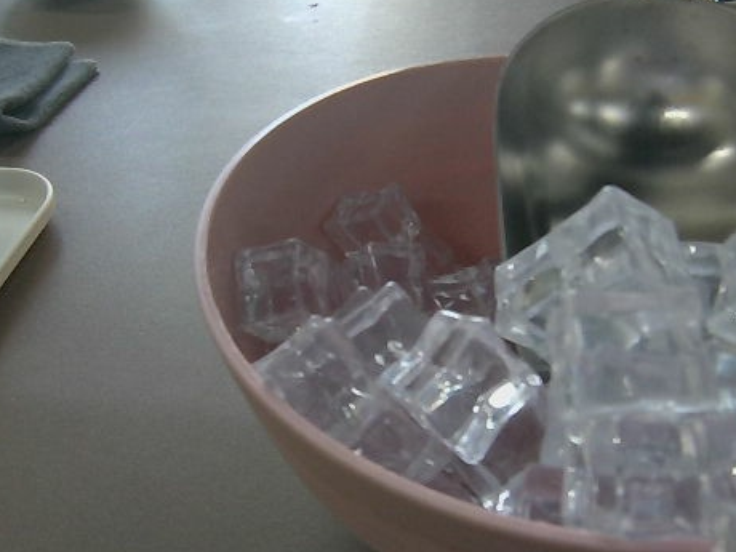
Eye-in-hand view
does the point at [551, 418] sit further than 30 centimeters away from the lens
(Y/N)
N.
What's the range from the camera to the point at [24, 421]? Answer in centimeters. Number only.
27.2
How far away from the viewer does the point at [570, 324] sit? Answer in centimeters. Number only.
14.8
What's the distance from my viewpoint to the point at [592, 26]? Answer in centimeters. Number only.
23.2
Estimate the distance between the camera and the point at [157, 421]. Answer in centimeters. Number only.
27.0
